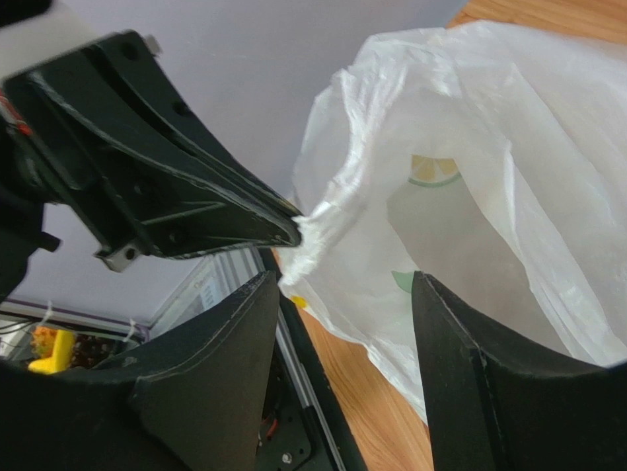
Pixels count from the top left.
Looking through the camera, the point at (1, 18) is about 0.188 m away.
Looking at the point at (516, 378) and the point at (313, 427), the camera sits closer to the point at (516, 378).
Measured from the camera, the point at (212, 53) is 0.558 m away.
